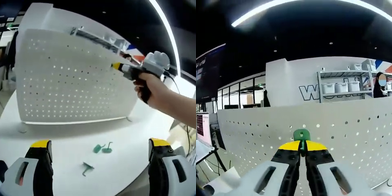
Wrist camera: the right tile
- Would you say the green hook near x=302, y=135 sits under 9 centimeters away from the camera? Write 1 for yes and 0 for no.
= 0
- At what distance from the camera does the spot at x=365, y=116 appear in centimeters? Leave out the unit.
= 12
- In this picture, how far from the camera is the spot at x=307, y=74 in centimeters? Leave out the unit.
= 260
- Depth estimate for the spot at x=306, y=101, please. Answer in centimeters. Leave out the unit.
= 260
- Would you say the spot at x=364, y=48 sits under 83 centimeters away from the camera? Write 1 for yes and 0 for no.
= 0
- Checking: how far is the spot at x=346, y=62 from my camera right now in centimeters? Leave out the unit.
= 228
- I want to know how far the spot at x=266, y=88 is from the camera. Answer in centimeters. Leave out the unit.
= 274
- How far back from the lens is the spot at x=343, y=76 in centimeters? Leave out the unit.
= 228
